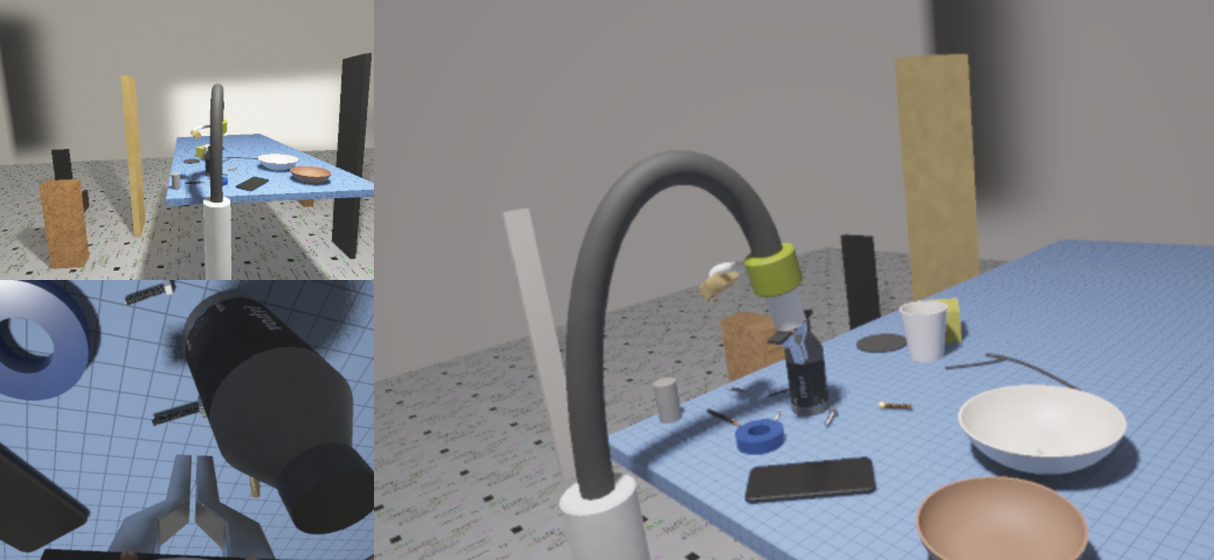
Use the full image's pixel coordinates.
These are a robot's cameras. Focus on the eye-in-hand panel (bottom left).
- jaw tip to the bolt @ (179, 415) distance: 91 millimetres.
